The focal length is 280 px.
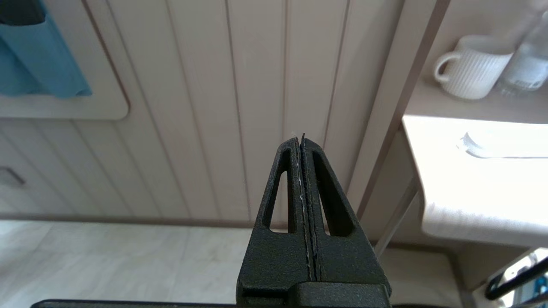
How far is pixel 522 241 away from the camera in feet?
1.330

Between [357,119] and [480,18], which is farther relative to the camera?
[357,119]

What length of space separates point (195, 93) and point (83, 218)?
2.992 feet

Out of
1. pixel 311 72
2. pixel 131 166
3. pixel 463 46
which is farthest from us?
pixel 131 166

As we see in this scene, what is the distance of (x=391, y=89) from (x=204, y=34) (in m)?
0.425

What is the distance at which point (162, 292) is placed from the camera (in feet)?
3.360

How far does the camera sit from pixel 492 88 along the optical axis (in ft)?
2.012

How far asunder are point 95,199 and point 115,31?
75.4 centimetres

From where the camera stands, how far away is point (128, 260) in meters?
1.109

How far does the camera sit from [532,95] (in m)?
0.590

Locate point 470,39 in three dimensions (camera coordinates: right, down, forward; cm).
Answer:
(39.3, -23.9, 56.6)

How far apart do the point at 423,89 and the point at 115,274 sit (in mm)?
1204

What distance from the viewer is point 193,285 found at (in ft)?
3.416

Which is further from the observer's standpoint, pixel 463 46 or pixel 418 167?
pixel 463 46

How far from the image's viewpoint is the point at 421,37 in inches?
17.02

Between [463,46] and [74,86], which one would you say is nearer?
[463,46]

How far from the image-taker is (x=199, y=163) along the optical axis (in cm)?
94.2

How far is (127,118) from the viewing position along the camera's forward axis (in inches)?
32.05

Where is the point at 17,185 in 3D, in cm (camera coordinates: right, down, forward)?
(-99.6, 10.9, 107.1)

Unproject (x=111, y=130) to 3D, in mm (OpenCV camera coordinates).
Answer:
(-502, -81, 852)

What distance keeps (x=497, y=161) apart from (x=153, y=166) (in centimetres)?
93.5

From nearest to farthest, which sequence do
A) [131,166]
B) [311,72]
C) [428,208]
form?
[428,208] → [311,72] → [131,166]

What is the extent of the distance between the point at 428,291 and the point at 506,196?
806 mm
